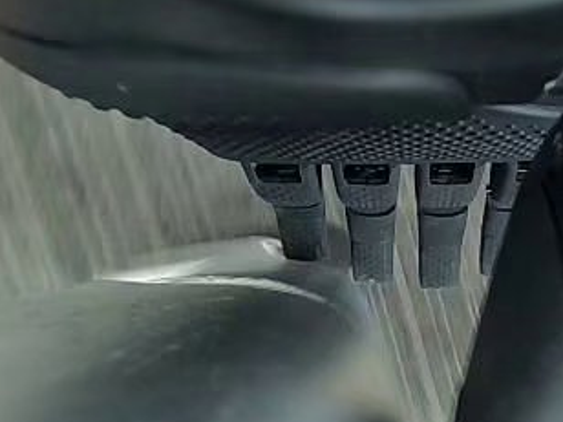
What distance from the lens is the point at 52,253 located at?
0.622 metres

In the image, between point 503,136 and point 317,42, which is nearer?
point 317,42

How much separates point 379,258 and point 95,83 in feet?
0.368

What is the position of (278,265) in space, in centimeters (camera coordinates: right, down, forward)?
(-0.1, 1.7, 17.7)

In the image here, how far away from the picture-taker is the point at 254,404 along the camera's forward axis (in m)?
0.080

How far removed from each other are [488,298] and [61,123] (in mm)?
613

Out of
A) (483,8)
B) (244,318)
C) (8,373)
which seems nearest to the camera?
(483,8)

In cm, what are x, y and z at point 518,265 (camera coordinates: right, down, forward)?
(2.8, 0.6, 6.1)

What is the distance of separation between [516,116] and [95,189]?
0.590 meters

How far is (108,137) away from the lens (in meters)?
0.624

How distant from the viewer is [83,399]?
7.2cm

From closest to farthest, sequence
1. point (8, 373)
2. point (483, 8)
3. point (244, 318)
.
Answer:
point (483, 8), point (8, 373), point (244, 318)

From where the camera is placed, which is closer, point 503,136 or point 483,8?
point 483,8

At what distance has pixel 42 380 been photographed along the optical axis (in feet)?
0.246

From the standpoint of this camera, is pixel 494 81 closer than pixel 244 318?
Yes

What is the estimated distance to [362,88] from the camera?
63 millimetres

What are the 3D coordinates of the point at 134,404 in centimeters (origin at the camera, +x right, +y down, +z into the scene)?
(-1.8, 2.4, 7.3)

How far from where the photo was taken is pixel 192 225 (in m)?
0.624

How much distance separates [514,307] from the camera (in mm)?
61

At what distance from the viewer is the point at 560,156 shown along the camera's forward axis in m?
0.057

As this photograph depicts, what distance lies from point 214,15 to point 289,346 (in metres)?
0.060

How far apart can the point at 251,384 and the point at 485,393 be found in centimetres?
3.5

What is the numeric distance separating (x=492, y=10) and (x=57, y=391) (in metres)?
0.065
